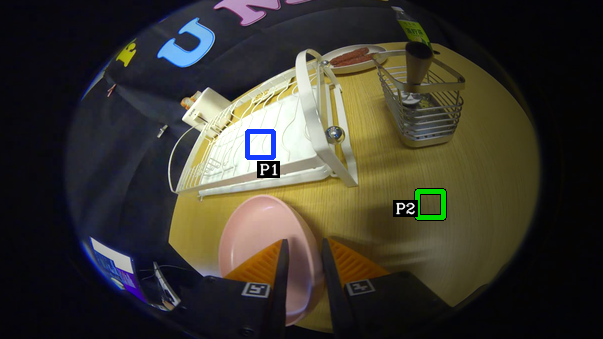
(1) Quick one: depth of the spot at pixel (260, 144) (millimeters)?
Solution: Approximately 333 millimeters.
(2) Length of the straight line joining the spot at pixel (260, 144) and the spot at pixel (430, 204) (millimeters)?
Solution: I get 315 millimeters.
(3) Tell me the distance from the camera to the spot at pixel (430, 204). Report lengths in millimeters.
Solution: It's 116 millimeters away.
